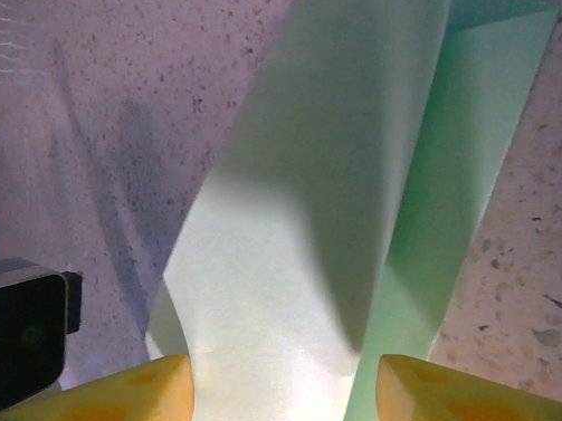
**Question:** Who's closer to the camera, the spot at (24, 286) or the spot at (427, 418)?
**Answer:** The spot at (427, 418) is the nearer one.

**Question:** Who's closer to the camera, the spot at (72, 173) or the spot at (546, 363)?
**Answer:** The spot at (546, 363) is the nearer one.

**Question:** Find the distance between the spot at (552, 67) and the spot at (72, 173).
**Answer:** roughly 28.2 cm

